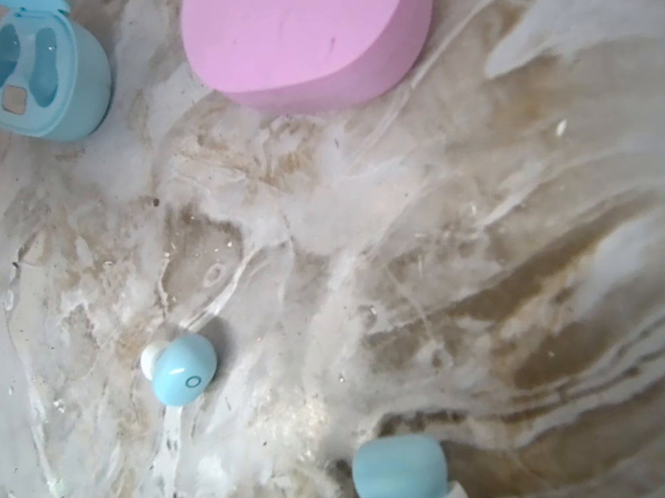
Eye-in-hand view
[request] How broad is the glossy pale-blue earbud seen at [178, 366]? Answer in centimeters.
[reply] Approximately 2.0 centimeters
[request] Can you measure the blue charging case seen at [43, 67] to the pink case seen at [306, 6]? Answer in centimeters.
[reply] Approximately 11.4 centimeters
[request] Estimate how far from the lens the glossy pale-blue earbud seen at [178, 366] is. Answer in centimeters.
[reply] Approximately 12.5 centimeters
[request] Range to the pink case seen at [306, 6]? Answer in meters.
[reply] Approximately 0.091 meters
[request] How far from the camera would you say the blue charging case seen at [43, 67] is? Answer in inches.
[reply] Approximately 6.0 inches
